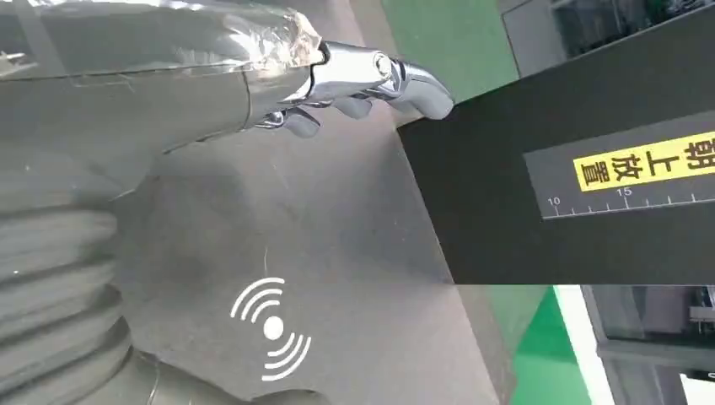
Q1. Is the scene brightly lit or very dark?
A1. Brightly lit

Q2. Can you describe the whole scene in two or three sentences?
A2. A robot hand with shiny metallic fingers, its wrist wrapped in clear plastic or tape, extends over a grey surface marked with a white wireless-wave symbol. To the right is a black panel carrying a scale and a yellow strip with black Chinese characters. Patches of green floor show in the background.

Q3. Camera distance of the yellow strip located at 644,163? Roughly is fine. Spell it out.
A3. eighteen centimetres

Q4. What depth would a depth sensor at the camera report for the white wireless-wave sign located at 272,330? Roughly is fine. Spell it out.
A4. eighteen centimetres

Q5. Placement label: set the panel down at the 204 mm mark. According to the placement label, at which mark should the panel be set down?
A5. The 204 mm mark

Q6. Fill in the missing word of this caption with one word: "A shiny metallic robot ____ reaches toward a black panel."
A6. hand

